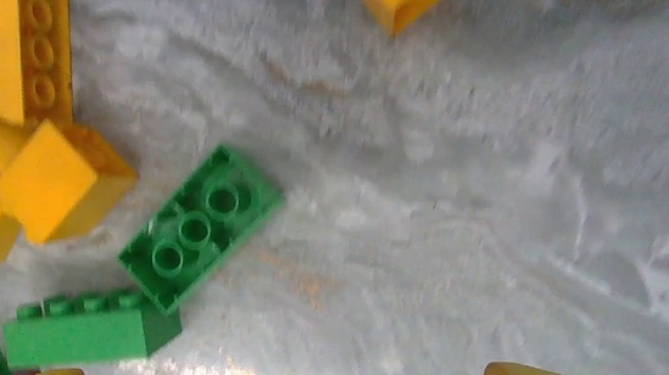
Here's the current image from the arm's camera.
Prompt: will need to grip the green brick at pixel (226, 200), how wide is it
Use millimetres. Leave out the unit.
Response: 32

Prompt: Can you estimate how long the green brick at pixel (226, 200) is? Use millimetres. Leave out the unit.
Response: 66

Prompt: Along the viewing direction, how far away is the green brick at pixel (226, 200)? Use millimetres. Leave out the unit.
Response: 183

